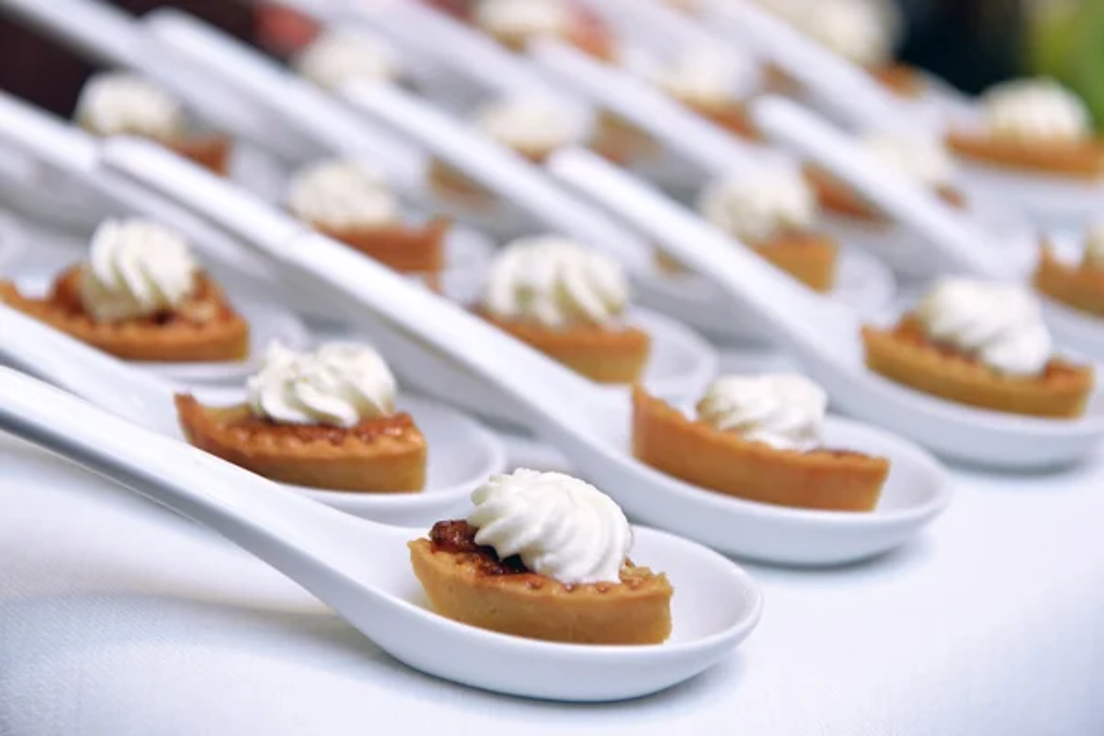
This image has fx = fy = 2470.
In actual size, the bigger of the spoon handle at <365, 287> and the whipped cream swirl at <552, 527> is the spoon handle.
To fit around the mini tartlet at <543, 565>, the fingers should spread 2.2 centimetres.
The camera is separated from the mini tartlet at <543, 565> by 32.1 centimetres.
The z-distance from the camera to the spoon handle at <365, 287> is 38.7 centimetres.
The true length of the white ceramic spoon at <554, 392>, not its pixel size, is 13.8 centimetres.
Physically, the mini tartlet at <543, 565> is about 3.4 centimetres in length.
